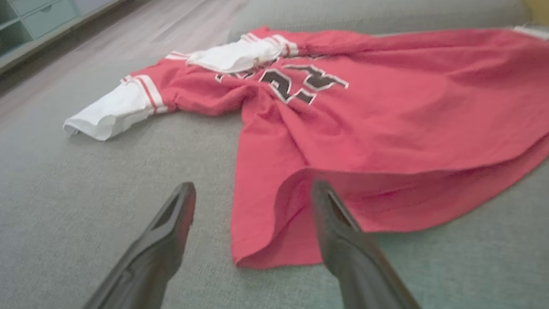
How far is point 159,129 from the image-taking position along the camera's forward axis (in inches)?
11.29

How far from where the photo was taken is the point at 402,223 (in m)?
0.161

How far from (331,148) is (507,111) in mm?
125

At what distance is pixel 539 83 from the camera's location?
8.92 inches

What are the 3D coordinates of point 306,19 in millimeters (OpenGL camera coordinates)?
(60, 260, -572)

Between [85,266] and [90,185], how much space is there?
0.273 ft

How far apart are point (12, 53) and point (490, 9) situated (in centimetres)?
233.7

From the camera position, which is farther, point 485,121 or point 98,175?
point 98,175

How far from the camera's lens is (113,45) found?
6.297 feet

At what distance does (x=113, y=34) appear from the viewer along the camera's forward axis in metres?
2.128

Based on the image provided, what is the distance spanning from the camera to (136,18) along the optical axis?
2355 millimetres

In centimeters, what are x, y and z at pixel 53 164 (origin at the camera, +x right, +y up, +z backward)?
(-23.5, -1.0, -28.4)

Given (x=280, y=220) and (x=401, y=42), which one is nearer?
(x=280, y=220)

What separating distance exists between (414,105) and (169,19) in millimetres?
2300

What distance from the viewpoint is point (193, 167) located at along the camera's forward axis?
0.235 m

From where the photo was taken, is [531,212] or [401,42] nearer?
[531,212]

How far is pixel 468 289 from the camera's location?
0.459 ft
